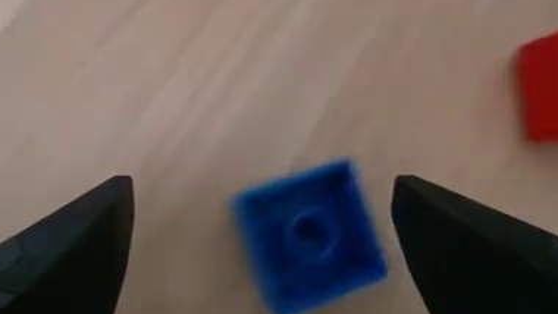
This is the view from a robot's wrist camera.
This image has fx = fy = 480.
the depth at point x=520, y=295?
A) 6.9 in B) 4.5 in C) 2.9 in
C
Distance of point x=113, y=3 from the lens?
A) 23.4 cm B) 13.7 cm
B
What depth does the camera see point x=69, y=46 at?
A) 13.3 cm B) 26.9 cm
A
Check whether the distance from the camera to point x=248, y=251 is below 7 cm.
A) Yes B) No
B
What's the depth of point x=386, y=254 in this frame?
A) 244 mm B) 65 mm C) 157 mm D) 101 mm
C
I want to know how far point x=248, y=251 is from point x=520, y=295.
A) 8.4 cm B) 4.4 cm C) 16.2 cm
A
